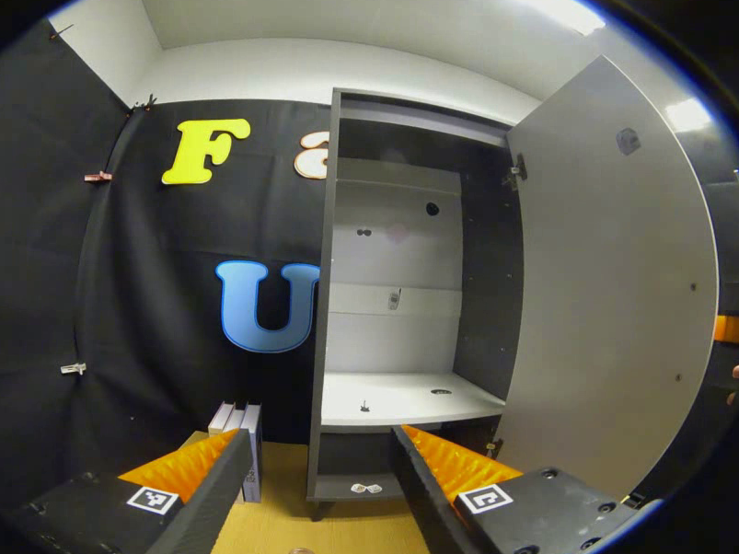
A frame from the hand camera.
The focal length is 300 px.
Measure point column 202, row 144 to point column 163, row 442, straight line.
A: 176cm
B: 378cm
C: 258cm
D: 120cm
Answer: D
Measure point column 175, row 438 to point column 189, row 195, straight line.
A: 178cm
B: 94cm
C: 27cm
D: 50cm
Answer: B
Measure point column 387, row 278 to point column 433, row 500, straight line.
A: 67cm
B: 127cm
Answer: A
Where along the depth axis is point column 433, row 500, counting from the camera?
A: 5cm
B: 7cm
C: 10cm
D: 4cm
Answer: B
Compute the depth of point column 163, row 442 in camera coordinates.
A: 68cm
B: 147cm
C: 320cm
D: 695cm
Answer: A
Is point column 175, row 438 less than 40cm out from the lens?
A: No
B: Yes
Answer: A
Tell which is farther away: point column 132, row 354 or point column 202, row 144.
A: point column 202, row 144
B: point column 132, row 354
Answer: A
